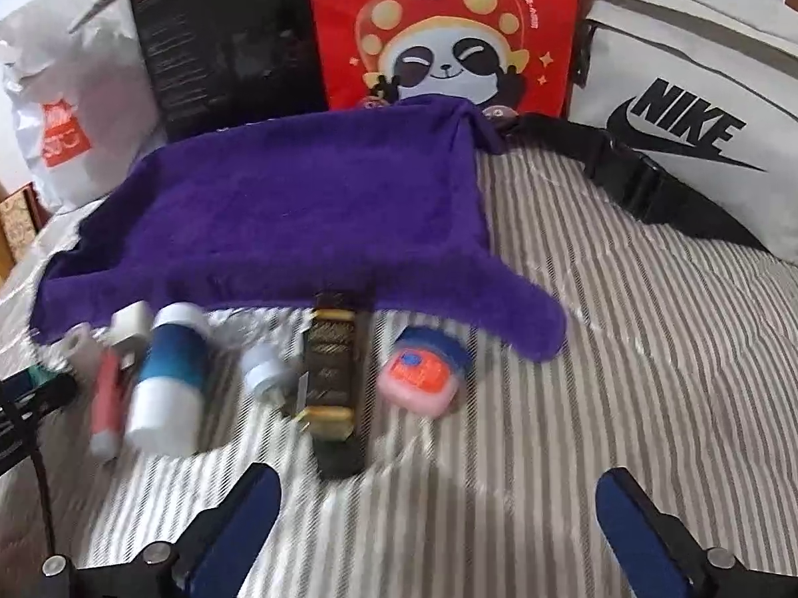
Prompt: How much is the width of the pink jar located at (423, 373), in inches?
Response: Roughly 1.3 in.

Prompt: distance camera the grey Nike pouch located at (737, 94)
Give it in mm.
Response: Roughly 194 mm.

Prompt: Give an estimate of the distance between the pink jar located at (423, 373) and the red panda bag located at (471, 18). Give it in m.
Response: Roughly 0.305 m.

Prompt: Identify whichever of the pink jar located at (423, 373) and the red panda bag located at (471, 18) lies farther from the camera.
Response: The red panda bag.

